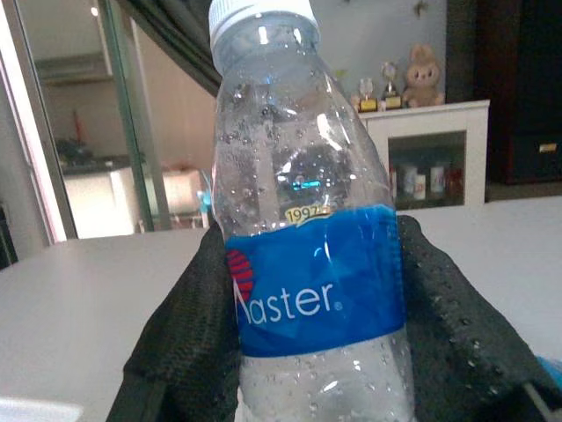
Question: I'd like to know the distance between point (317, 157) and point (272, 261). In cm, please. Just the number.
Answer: 2.5

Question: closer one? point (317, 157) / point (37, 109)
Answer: point (317, 157)

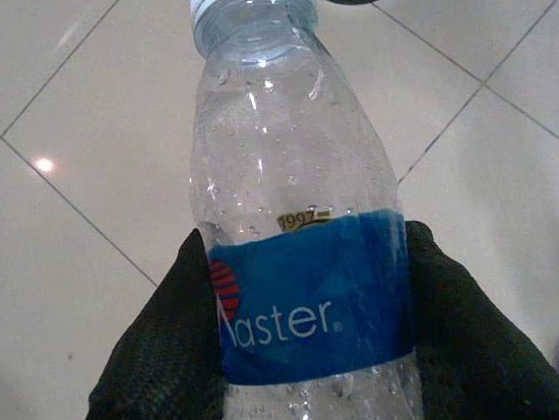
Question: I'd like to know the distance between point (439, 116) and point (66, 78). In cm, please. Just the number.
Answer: 56.8

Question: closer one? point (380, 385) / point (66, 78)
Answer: point (380, 385)

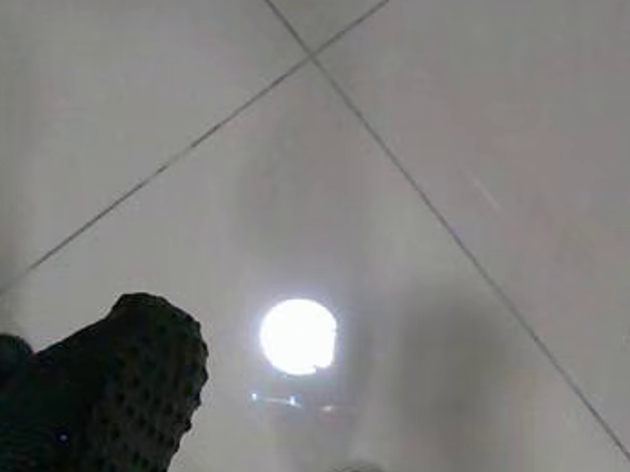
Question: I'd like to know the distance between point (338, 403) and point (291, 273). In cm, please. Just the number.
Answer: 11.7

